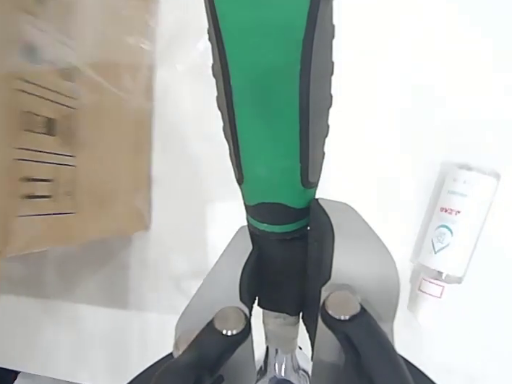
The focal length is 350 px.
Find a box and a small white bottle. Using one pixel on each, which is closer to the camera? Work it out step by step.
Box: at (0, 14), depth ≈ 17.2 cm
Small white bottle: at (456, 218), depth ≈ 28.1 cm
Comparison: 17.2 < 28.1
Answer: box
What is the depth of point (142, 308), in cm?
36.0
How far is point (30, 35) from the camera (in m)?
0.191
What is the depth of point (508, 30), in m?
0.301
